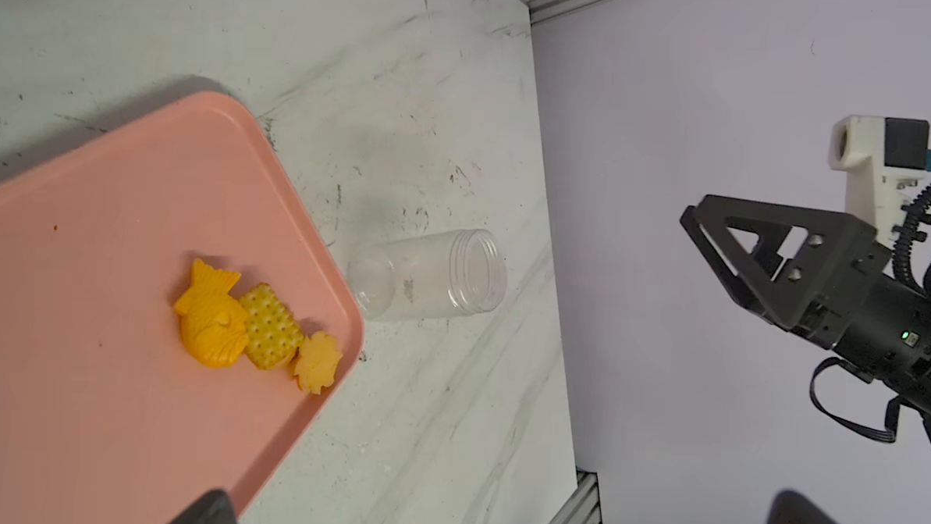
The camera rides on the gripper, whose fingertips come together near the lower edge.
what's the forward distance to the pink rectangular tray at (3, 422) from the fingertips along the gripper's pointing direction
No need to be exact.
5in
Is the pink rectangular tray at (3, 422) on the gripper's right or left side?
left
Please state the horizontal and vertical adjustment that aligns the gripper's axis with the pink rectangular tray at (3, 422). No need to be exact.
left: 9in, then down: 4in
